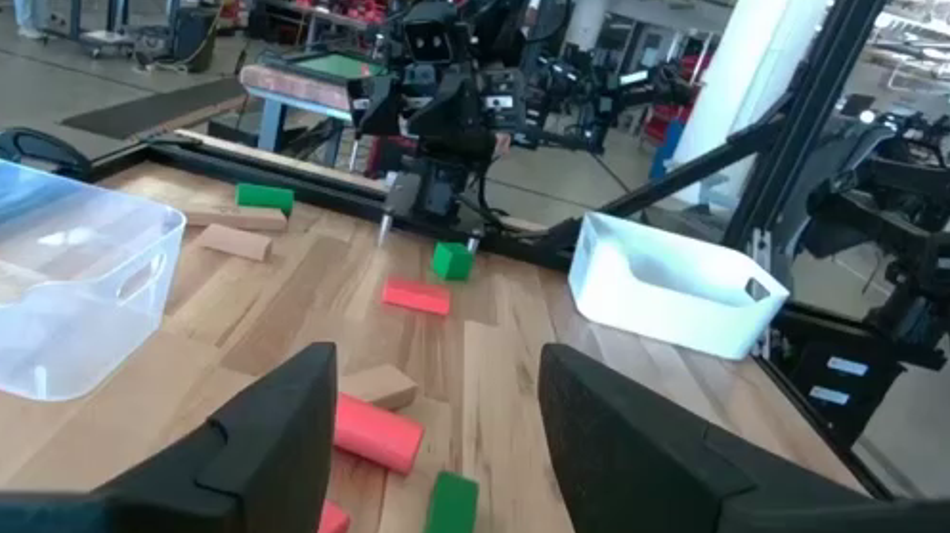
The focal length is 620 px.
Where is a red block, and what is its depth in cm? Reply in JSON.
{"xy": [377, 434], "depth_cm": 35.3}
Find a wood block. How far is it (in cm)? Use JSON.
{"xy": [224, 239], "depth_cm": 59.5}
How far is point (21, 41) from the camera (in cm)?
487.2
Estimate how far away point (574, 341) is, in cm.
58.1
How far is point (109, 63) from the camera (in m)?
4.976
